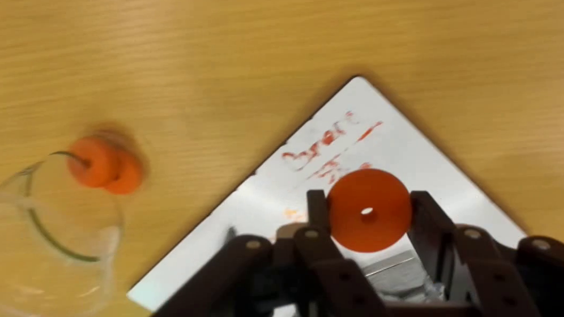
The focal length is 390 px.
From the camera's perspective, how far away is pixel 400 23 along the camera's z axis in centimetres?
23.4

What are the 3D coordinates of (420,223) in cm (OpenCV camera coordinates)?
(5.4, 2.6, 15.2)

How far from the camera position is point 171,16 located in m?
0.24

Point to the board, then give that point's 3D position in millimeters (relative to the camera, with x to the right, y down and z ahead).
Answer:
(413, 164), at (94, 5, 275)

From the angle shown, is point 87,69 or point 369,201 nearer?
point 369,201

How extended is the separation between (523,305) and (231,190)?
243mm

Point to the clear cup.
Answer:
[35,267]

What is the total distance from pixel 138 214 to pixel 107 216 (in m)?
0.03

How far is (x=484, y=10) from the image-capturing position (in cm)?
22.5

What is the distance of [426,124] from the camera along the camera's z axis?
265 millimetres

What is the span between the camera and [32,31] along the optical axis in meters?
0.26

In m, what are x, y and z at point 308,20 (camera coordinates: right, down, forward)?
(0.016, -0.084, 0.237)

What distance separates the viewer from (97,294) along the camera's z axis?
1.266 ft

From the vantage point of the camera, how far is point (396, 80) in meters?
0.25

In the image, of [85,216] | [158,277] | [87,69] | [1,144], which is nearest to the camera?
[87,69]

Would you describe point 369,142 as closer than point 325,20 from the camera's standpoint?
No

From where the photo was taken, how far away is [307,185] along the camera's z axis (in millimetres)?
292

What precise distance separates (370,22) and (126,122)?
181 millimetres

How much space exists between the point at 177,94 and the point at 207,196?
86 millimetres

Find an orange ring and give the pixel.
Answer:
(382,200)
